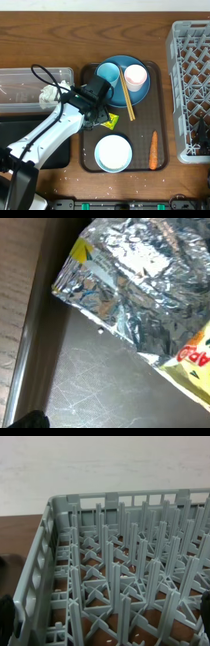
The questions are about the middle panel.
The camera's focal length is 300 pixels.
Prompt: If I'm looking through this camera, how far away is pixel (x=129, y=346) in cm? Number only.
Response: 14.2

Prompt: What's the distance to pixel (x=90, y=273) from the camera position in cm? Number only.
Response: 12.3

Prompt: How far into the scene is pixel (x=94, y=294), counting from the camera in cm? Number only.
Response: 12.4

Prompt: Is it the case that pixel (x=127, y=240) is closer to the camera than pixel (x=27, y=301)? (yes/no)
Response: yes

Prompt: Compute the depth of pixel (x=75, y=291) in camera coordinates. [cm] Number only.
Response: 12.6

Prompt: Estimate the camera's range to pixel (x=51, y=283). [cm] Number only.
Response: 13.4

